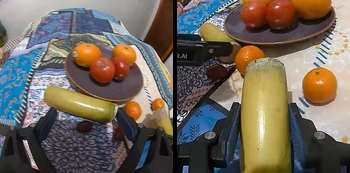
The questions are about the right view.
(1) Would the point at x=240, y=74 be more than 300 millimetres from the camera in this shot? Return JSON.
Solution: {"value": false}
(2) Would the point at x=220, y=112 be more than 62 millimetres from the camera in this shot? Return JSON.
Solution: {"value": true}
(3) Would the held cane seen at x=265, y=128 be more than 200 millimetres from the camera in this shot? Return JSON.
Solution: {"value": false}
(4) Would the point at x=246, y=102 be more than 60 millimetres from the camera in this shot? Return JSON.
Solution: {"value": true}
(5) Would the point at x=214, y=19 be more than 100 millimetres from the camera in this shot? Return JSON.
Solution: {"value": true}
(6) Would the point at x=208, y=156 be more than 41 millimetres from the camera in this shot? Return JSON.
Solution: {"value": true}
